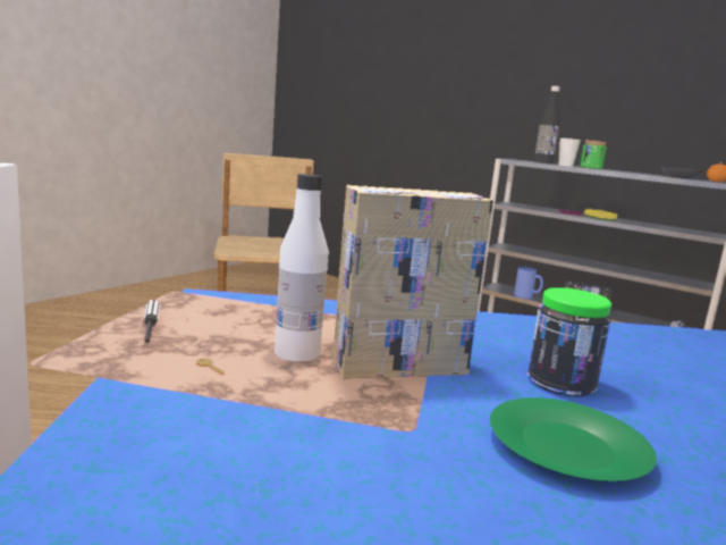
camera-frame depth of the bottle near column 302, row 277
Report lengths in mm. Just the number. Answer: 707
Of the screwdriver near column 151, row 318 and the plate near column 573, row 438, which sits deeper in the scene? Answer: screwdriver
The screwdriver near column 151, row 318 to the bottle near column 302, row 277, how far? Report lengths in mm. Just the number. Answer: 241
